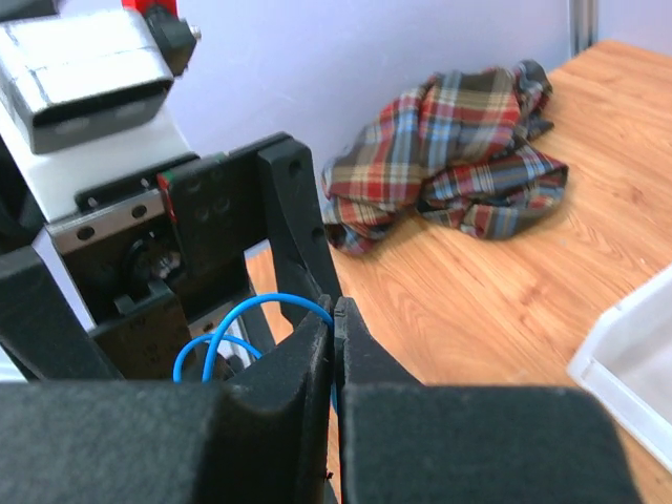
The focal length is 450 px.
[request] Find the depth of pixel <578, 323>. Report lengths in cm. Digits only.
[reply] 44.5
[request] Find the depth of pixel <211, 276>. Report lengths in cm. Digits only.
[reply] 21.8
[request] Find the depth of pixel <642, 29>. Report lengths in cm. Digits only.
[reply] 66.1
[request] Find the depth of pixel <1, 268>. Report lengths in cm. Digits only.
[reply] 13.7
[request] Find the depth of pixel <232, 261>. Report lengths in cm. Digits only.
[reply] 22.2
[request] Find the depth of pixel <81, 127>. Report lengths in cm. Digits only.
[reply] 14.7
